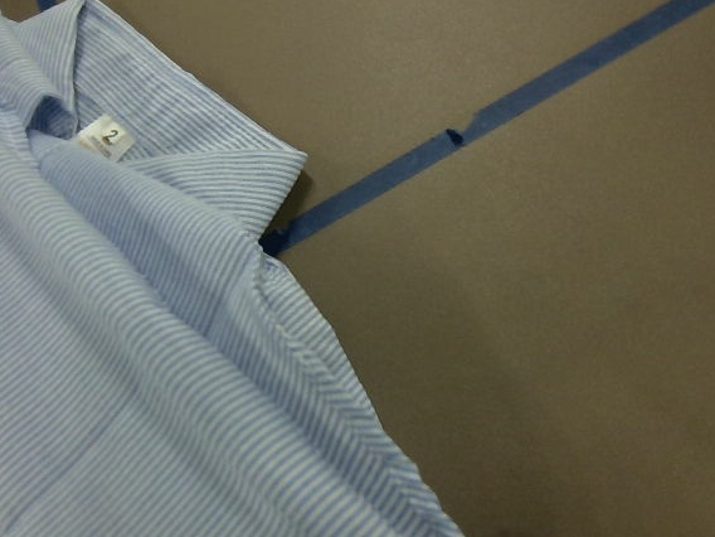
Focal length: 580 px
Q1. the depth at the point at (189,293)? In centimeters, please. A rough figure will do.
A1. 20 cm

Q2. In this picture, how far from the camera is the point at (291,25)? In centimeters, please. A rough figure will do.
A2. 25 cm

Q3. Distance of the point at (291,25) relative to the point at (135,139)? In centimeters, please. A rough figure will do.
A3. 8 cm

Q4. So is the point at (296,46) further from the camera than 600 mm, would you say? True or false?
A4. False

